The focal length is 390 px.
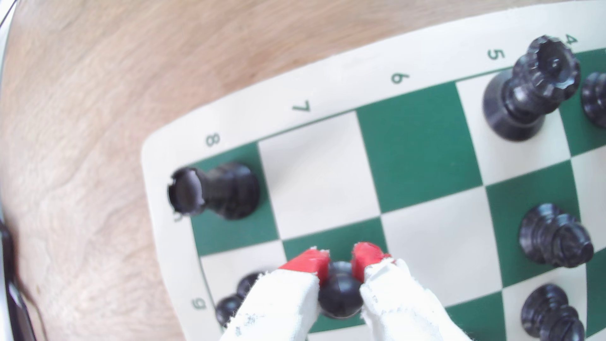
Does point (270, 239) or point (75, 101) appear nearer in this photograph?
point (270, 239)

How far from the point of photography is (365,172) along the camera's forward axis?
13.5cm

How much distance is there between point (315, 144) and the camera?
13.9cm

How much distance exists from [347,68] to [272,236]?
6.8 cm

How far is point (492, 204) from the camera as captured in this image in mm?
122

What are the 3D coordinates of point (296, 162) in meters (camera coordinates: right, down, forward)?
(-0.008, -0.006, 0.141)

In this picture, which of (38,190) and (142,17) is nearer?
(142,17)

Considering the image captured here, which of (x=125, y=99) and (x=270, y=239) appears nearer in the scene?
(x=270, y=239)

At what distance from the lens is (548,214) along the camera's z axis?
10.9 centimetres

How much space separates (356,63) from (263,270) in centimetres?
8.4

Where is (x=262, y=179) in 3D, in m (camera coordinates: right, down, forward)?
(-0.021, 0.000, 0.145)

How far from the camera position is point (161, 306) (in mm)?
160

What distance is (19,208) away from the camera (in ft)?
0.659

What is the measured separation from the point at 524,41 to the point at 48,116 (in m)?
0.262

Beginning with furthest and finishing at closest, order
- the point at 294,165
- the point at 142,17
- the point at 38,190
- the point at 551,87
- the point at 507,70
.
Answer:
the point at 38,190, the point at 142,17, the point at 294,165, the point at 507,70, the point at 551,87

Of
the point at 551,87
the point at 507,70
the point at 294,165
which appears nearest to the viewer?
the point at 551,87

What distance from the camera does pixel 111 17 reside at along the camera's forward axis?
173 millimetres

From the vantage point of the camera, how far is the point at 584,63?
0.110 meters

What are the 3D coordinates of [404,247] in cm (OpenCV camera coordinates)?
(3.0, 2.4, 13.1)

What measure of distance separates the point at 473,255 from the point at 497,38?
8.0 cm

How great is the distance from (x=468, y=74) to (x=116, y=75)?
16.4 cm

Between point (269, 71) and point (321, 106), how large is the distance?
0.086ft

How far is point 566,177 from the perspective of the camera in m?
0.114
